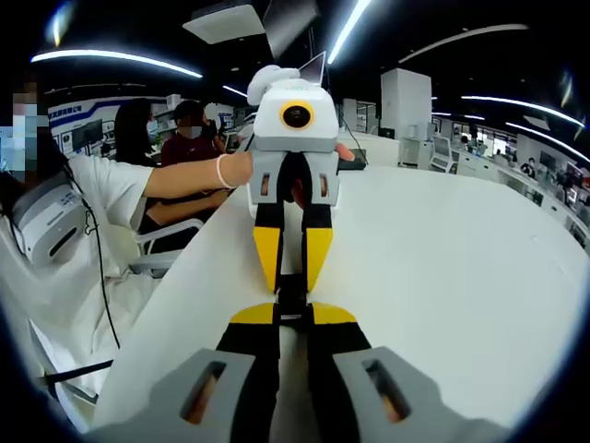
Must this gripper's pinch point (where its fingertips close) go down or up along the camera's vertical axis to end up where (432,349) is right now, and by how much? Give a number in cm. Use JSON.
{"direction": "down", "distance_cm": 2.6}

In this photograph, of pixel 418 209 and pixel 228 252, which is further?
pixel 418 209

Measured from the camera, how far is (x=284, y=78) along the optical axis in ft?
0.488

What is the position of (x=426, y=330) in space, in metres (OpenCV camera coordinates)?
(0.089, 0.074, 0.093)

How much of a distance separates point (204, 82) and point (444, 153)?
6.049 m

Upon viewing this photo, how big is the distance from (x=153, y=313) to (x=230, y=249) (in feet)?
0.333

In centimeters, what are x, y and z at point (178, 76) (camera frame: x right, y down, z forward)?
(-292.2, -364.6, 321.7)

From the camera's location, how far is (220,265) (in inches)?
6.64

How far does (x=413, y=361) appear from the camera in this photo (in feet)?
0.252

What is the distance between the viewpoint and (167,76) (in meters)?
2.969

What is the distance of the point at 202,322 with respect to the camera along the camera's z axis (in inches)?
4.40

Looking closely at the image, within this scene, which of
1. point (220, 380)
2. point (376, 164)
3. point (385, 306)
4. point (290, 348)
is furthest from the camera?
point (376, 164)

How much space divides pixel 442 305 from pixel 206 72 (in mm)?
5822

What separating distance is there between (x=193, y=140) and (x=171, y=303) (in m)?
1.411

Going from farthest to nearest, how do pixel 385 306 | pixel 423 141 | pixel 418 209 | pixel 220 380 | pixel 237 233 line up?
1. pixel 423 141
2. pixel 418 209
3. pixel 237 233
4. pixel 385 306
5. pixel 220 380

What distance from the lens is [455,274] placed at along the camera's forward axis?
133 mm

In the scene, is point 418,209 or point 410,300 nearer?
point 410,300

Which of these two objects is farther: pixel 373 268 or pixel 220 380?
pixel 373 268

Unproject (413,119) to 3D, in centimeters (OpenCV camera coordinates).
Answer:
(287.8, -245.4, 360.3)

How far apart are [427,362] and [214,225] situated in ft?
0.856

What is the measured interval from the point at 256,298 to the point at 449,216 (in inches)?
11.78

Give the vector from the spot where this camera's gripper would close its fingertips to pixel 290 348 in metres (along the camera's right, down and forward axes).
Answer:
(-0.013, 0.020, -0.030)

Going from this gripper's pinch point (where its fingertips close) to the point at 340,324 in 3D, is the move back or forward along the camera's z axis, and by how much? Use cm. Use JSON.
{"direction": "back", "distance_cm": 4.2}

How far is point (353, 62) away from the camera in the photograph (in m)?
3.570

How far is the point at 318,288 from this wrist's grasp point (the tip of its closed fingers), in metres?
0.017

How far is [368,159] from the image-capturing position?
6.251 feet

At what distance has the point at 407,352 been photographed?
3.31 inches
